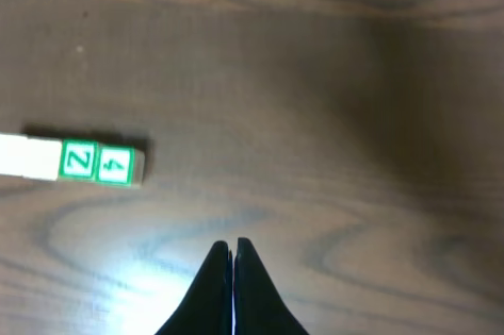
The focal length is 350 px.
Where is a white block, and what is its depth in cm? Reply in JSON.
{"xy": [7, 153], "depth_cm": 27.8}
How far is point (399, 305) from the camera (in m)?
0.275
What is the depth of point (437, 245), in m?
0.280
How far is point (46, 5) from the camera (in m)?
0.328
